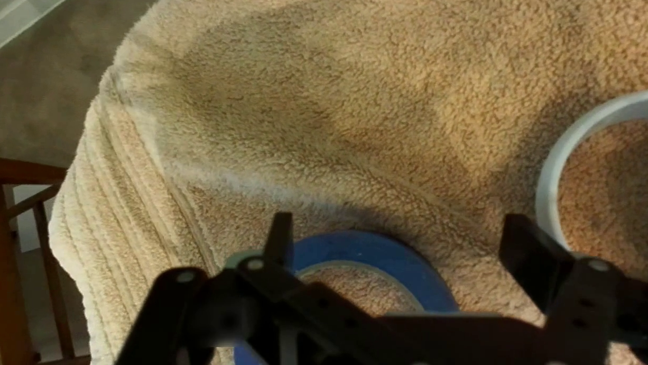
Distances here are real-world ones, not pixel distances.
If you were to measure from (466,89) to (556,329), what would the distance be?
0.444 feet

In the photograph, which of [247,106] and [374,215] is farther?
[247,106]

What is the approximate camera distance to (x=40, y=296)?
3.559 ft

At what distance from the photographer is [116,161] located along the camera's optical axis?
0.777 feet

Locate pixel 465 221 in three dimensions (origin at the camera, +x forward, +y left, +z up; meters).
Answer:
(0.177, -0.064, -0.018)

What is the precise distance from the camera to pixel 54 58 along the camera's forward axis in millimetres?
1249

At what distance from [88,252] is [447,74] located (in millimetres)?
234

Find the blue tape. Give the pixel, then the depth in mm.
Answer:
(375,244), 170 mm

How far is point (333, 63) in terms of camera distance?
0.680ft

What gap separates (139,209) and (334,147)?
0.125 meters

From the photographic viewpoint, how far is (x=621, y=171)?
0.171 m

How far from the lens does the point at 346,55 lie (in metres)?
0.206

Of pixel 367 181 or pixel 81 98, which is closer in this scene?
pixel 367 181

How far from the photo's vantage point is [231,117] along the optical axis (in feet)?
0.705

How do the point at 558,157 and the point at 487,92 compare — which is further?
the point at 487,92

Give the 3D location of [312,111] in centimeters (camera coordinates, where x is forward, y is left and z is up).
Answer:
(20.8, 0.6, 3.8)

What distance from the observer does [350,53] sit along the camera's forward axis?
20.6cm

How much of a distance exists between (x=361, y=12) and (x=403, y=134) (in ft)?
0.228
